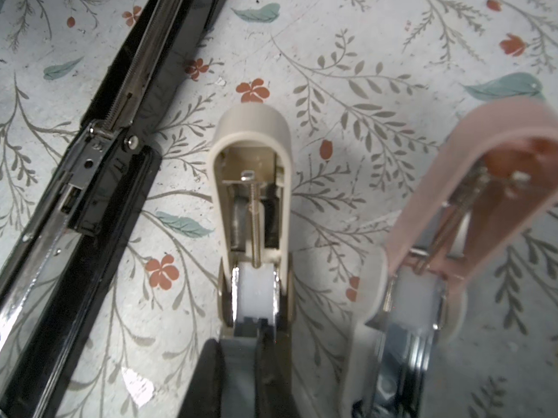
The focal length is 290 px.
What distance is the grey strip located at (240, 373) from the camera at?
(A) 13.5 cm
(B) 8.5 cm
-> B
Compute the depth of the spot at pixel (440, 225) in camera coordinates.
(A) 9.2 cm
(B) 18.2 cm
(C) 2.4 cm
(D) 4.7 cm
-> A
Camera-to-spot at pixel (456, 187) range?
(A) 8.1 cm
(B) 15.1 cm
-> A
